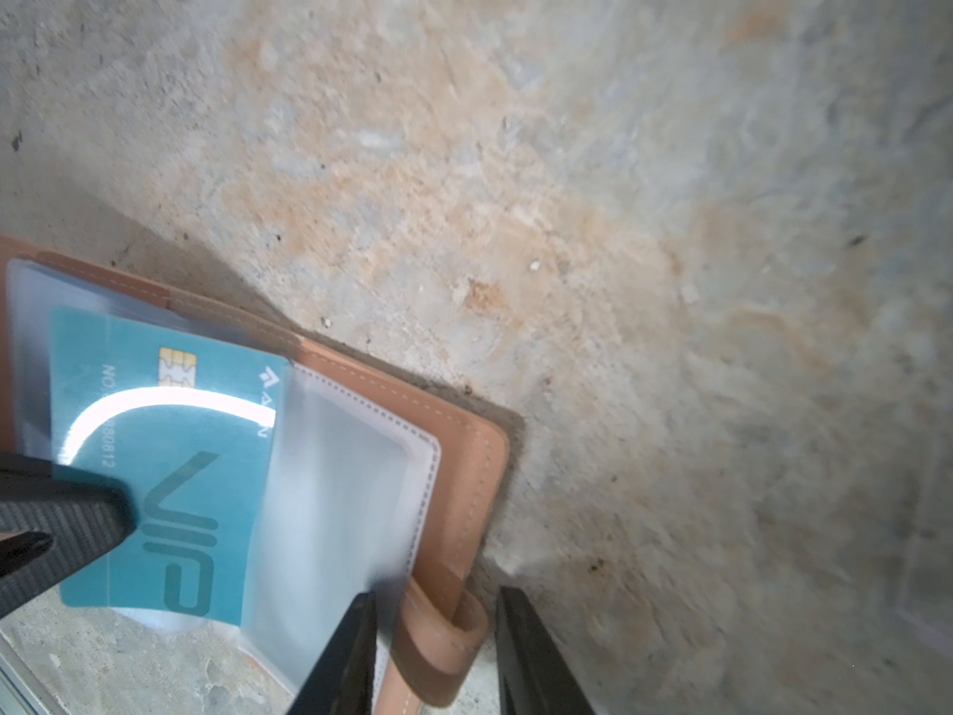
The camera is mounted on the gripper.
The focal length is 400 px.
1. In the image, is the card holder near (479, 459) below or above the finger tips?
The card holder near (479, 459) appears above the finger tips in the image.
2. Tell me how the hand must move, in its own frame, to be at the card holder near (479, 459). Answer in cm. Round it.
Right 1 centimeter, up 3 centimeters, forward 1 centimeter.
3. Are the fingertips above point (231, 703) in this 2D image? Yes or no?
Yes.
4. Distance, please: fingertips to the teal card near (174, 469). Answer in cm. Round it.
8 centimeters.
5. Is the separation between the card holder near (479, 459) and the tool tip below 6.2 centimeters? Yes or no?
Yes.
